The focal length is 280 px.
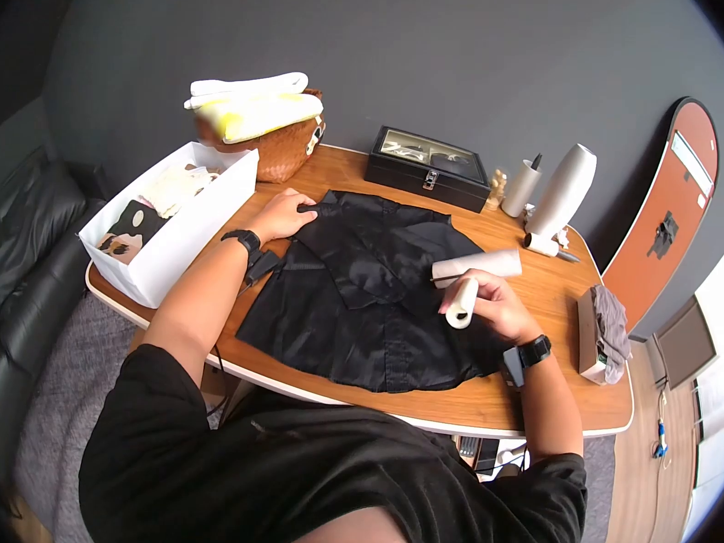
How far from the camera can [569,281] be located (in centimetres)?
60.2

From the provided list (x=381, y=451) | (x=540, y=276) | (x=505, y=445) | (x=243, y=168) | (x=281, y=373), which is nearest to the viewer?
(x=381, y=451)

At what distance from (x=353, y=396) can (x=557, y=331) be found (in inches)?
18.41

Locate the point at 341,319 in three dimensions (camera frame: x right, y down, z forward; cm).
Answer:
(-3.1, 7.5, 43.5)

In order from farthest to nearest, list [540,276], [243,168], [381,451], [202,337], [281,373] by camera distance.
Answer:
[540,276], [243,168], [281,373], [202,337], [381,451]

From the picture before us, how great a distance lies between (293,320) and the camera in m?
0.420

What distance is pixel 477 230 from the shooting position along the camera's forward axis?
2.089 feet

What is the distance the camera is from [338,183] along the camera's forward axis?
0.670 meters

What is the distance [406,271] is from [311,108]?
39.1 cm

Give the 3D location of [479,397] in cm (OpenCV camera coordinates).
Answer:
(18.8, 20.0, 38.8)

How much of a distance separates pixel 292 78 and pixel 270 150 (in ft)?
0.581

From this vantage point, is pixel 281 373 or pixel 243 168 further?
pixel 243 168

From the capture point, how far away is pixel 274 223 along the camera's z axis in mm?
492

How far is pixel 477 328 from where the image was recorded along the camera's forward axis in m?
0.442

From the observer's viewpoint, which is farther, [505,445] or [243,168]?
[505,445]

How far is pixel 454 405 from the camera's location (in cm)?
37.4

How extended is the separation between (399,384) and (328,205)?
15.59 inches

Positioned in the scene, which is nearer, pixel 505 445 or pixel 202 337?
pixel 202 337

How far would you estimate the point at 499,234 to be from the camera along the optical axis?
2.118 ft

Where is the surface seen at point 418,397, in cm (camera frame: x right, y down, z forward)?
(8.4, 18.4, 37.6)

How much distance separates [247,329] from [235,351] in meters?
0.042

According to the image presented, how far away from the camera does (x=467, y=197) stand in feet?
2.279

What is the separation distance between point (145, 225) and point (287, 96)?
15.14 inches
